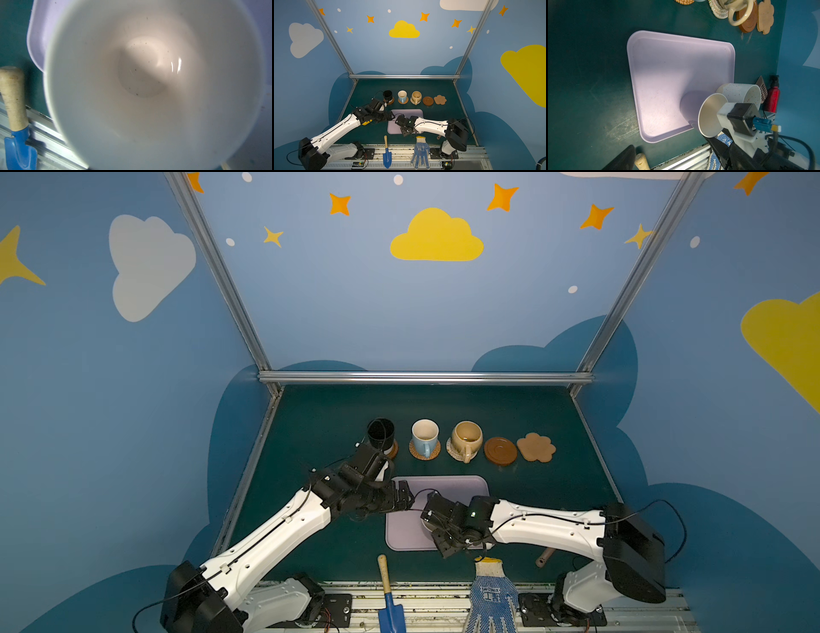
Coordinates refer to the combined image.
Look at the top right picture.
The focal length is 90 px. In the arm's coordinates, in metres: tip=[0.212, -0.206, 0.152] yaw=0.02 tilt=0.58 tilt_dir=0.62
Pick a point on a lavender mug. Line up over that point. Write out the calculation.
Lavender mug: pixel (689, 106)
Where the gripper would land: (651, 108)
Error right in the picture ≈ 0.072 m
Error up in the picture ≈ 0.007 m
Picture right, in the arm's axes = (cos(yaw), sin(yaw)) = (cos(0.02), sin(0.02)) = (1.000, 0.020)
Picture up, in the arm's axes = (-sin(yaw), cos(yaw)) = (-0.020, 1.000)
Move = error right * picture right + error up * picture up = 0.072 * (1.000, 0.020) + 0.007 * (-0.020, 1.000) = (0.072, 0.008) m
Goal = tip + move = (0.212, -0.206) + (0.072, 0.008) = (0.284, -0.198) m
Length of the move = sqrt(0.072^2 + 0.008^2) = 0.072 m
Lined up already (within 0.02 m)? 0.072 >= 0.02, so no
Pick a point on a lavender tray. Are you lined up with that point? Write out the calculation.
Lavender tray: pixel (665, 66)
Where the gripper would land: (651, 108)
Error right in the picture ≈ 0.035 m
Error up in the picture ≈ 0.088 m
Picture right, in the arm's axes = (cos(yaw), sin(yaw)) = (cos(0.02), sin(0.02)) = (1.000, 0.020)
Picture up, in the arm's axes = (-sin(yaw), cos(yaw)) = (-0.020, 1.000)
Move = error right * picture right + error up * picture up = 0.035 * (1.000, 0.020) + 0.088 * (-0.020, 1.000) = (0.033, 0.089) m
Goal = tip + move = (0.212, -0.206) + (0.033, 0.089) = (0.245, -0.117) m
Length of the move = sqrt(0.033^2 + 0.089^2) = 0.095 m
Lined up (within 0.02 m)? 0.095 >= 0.02, so no
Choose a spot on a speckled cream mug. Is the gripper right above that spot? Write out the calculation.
Speckled cream mug: pixel (734, 91)
Where the gripper would land: (651, 108)
Error right in the picture ≈ 0.192 m
Error up in the picture ≈ 0.031 m
Picture right, in the arm's axes = (cos(yaw), sin(yaw)) = (cos(0.02), sin(0.02)) = (1.000, 0.020)
Picture up, in the arm's axes = (-sin(yaw), cos(yaw)) = (-0.020, 1.000)
Move = error right * picture right + error up * picture up = 0.192 * (1.000, 0.020) + 0.031 * (-0.020, 1.000) = (0.191, 0.035) m
Goal = tip + move = (0.212, -0.206) + (0.191, 0.035) = (0.403, -0.171) m
Length of the move = sqrt(0.191^2 + 0.035^2) = 0.194 m
Lined up (within 0.02 m)? 0.194 >= 0.02, so no
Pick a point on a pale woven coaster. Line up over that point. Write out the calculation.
Pale woven coaster: pixel (717, 12)
Where the gripper would land: (651, 108)
Error right in the picture ≈ 0.184 m
Error up in the picture ≈ 0.230 m
Picture right, in the arm's axes = (cos(yaw), sin(yaw)) = (cos(0.02), sin(0.02)) = (1.000, 0.020)
Picture up, in the arm's axes = (-sin(yaw), cos(yaw)) = (-0.020, 1.000)
Move = error right * picture right + error up * picture up = 0.184 * (1.000, 0.020) + 0.230 * (-0.020, 1.000) = (0.179, 0.234) m
Goal = tip + move = (0.212, -0.206) + (0.179, 0.234) = (0.391, 0.028) m
Length of the move = sqrt(0.179^2 + 0.234^2) = 0.295 m
Lined up already (within 0.02 m)? 0.295 >= 0.02, so no
